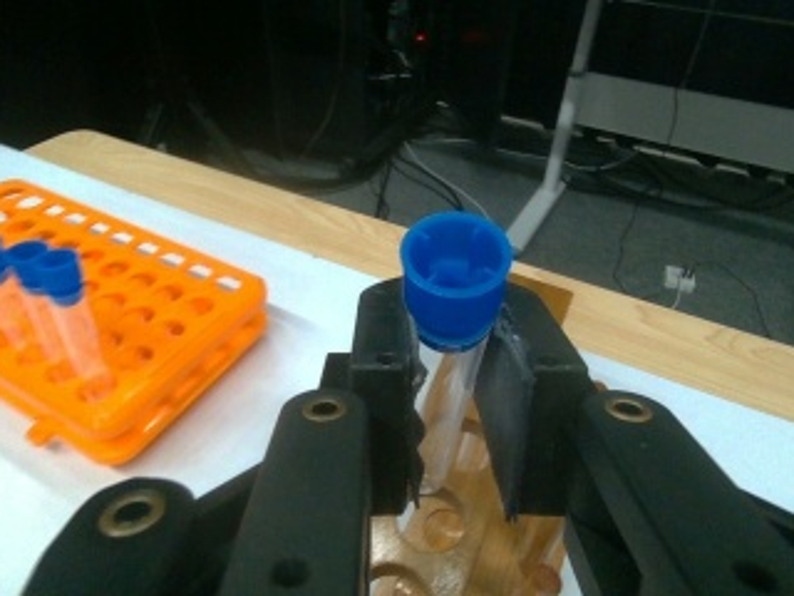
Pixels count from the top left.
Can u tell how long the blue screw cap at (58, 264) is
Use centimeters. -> The object referred to as the blue screw cap at (58, 264) is roughly 2.2 centimeters long.
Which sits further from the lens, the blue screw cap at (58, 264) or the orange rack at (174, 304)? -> Ranking the orange rack at (174, 304) and the blue screw cap at (58, 264) by depth, the farther comes out as the orange rack.
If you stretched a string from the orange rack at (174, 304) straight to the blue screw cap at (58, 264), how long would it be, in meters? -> The orange rack at (174, 304) and the blue screw cap at (58, 264) sit about 0.090 meters from each other.
